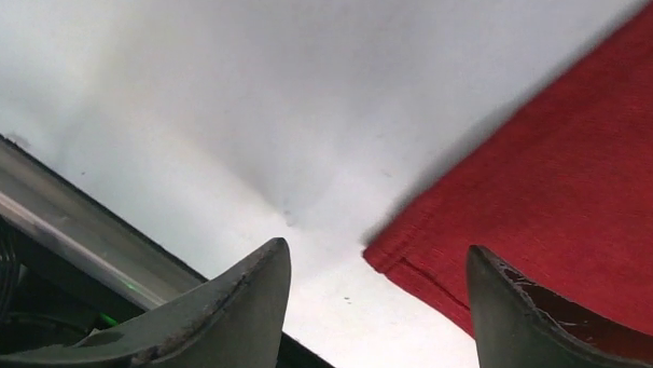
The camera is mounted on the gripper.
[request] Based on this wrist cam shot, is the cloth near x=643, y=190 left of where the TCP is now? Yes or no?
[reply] no
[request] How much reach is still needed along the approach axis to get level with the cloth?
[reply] The fingertips would draw level with the cloth after a forward move of 13 millimetres.
